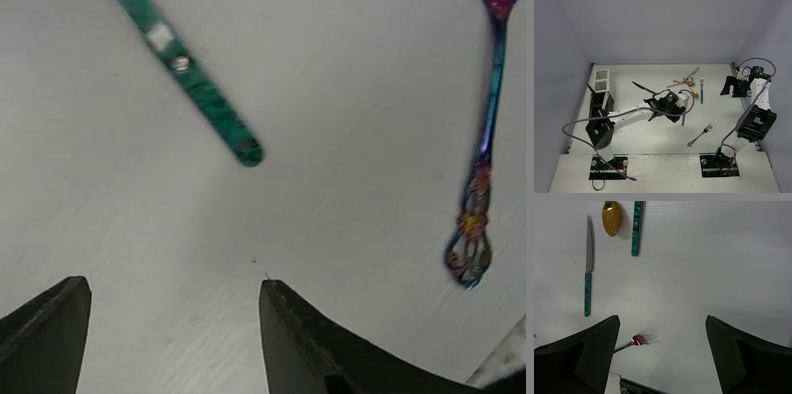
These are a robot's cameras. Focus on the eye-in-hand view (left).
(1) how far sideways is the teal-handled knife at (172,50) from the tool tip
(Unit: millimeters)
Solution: Left 4 mm.
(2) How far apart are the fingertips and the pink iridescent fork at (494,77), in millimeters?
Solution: 202 mm.
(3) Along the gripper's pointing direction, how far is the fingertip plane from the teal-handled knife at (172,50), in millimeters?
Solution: 126 mm.
